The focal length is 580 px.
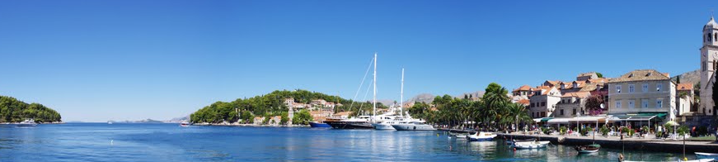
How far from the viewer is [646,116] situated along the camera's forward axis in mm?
69832

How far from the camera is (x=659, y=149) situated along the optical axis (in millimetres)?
46935

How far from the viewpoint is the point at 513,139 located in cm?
7155

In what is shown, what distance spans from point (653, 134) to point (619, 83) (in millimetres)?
14015

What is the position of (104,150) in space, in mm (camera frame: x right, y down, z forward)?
(-23971, 6550, 54356)

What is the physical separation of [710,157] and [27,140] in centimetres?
7563

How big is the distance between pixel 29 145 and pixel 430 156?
44.2 metres

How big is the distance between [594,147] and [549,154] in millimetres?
3464

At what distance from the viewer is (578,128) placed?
2848 inches

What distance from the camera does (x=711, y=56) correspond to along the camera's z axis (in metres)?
70.5

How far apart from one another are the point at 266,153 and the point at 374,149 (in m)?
12.0

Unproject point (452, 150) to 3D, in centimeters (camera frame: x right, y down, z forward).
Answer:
(886, 651, 5543)

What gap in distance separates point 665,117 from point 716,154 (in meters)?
36.2

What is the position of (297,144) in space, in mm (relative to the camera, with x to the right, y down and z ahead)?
(-7190, 7313, 67585)

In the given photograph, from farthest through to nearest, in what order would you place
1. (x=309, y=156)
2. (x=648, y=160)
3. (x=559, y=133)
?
1. (x=559, y=133)
2. (x=309, y=156)
3. (x=648, y=160)

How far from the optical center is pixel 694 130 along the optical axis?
56745mm

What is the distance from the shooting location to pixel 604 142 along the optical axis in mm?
52921

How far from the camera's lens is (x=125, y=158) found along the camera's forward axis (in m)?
45.3

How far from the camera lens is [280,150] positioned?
56047 mm

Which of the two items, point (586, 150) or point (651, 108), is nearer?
point (586, 150)

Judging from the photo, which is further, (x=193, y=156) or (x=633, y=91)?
(x=633, y=91)

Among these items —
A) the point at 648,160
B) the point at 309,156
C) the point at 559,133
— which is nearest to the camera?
the point at 648,160

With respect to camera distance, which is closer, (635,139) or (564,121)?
(635,139)
